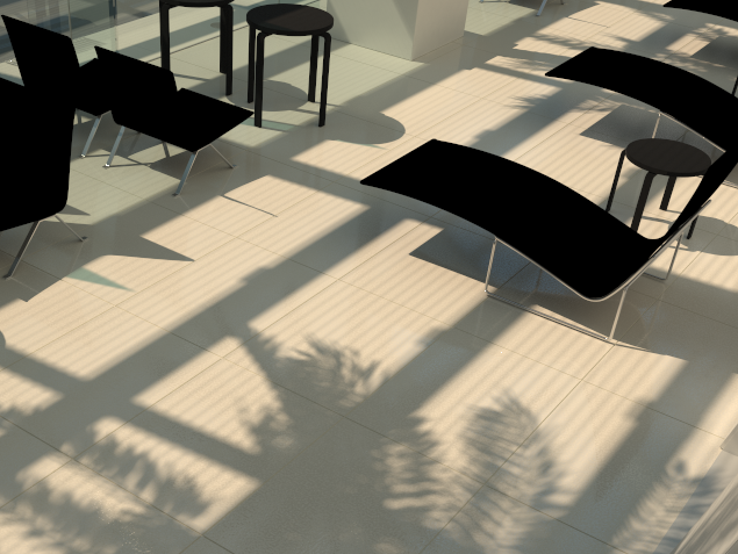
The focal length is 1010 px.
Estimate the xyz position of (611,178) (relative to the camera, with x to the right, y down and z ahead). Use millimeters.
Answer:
(1827, -718, 8110)

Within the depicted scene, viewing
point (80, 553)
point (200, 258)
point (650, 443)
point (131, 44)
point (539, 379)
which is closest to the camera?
point (80, 553)

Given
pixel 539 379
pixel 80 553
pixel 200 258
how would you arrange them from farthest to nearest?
pixel 200 258 > pixel 539 379 > pixel 80 553

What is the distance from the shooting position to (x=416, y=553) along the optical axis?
4411 millimetres

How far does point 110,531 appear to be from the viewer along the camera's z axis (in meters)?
4.33

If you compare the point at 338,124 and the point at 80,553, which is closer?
the point at 80,553

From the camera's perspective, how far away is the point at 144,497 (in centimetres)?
454

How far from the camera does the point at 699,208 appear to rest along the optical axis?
6.46m

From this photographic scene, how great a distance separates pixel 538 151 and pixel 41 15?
160 inches

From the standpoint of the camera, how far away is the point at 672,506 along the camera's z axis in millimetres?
4862

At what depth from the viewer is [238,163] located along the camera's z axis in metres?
7.79

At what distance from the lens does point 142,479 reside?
15.3 feet

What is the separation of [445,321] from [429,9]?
185 inches

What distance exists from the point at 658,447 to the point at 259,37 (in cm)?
452

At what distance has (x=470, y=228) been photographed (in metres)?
7.19

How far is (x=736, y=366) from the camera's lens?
5.99 metres

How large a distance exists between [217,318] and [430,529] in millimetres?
2010

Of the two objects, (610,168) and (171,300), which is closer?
(171,300)

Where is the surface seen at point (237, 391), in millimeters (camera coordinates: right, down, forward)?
(-694, 603, 5319)

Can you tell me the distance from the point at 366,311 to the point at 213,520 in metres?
2.02

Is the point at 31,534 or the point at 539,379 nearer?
the point at 31,534

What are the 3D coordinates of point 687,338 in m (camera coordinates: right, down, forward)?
(1.88, 0.38, 6.20)

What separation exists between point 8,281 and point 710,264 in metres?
4.54
